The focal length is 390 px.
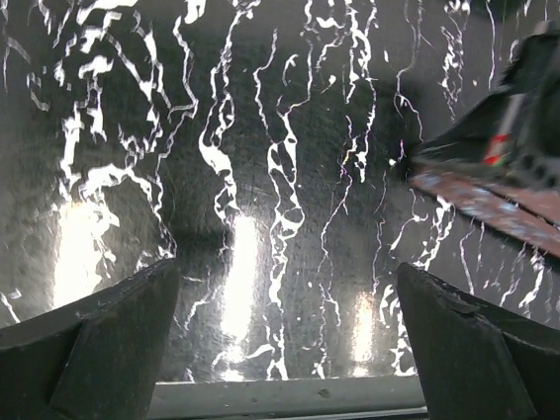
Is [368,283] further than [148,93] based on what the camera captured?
Yes

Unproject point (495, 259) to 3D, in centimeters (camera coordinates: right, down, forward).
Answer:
(22.1, 5.1, 38.4)

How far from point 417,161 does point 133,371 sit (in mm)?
292

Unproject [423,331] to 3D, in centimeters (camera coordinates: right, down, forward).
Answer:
(4.6, 3.9, 11.9)

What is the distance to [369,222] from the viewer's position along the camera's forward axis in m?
0.341

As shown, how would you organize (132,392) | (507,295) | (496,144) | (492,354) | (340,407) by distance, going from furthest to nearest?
1. (507,295)
2. (340,407)
3. (496,144)
4. (132,392)
5. (492,354)

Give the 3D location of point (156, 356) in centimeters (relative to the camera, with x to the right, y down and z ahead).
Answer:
(-4.0, 4.8, 12.6)

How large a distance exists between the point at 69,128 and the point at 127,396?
0.743 feet

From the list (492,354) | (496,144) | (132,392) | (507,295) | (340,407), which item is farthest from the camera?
(507,295)

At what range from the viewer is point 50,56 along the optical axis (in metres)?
0.270

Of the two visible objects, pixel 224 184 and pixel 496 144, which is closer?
pixel 496 144

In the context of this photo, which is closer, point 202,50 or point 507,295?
point 202,50

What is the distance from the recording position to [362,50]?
33.9 centimetres

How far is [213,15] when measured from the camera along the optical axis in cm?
30.2

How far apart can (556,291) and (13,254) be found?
511mm

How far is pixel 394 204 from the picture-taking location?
1.144ft

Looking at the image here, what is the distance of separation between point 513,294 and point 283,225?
26.5cm

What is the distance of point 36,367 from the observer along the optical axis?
67mm

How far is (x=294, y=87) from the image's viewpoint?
12.64 inches

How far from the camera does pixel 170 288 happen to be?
0.462 feet

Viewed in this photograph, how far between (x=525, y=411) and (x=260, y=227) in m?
0.254

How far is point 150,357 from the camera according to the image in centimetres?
12.1

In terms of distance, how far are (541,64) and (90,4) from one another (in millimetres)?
305
